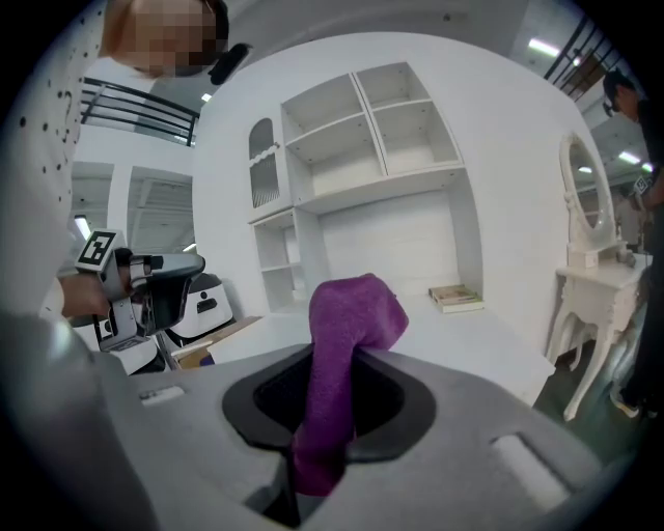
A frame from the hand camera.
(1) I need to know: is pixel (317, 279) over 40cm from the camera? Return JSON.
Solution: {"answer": true}
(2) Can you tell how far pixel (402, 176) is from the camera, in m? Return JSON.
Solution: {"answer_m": 0.481}
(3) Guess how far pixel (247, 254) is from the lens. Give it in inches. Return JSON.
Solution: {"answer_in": 44.5}
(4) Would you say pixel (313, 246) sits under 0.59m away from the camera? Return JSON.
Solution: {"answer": false}
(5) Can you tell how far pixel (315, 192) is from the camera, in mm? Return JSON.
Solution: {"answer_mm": 849}
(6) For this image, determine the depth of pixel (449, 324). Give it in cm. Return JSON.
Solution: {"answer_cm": 40.9}
